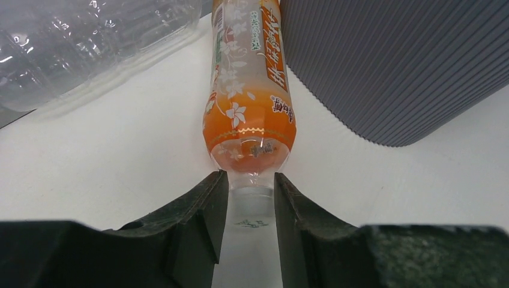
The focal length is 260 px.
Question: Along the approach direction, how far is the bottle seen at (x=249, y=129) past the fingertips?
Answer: Approximately 2.2 cm.

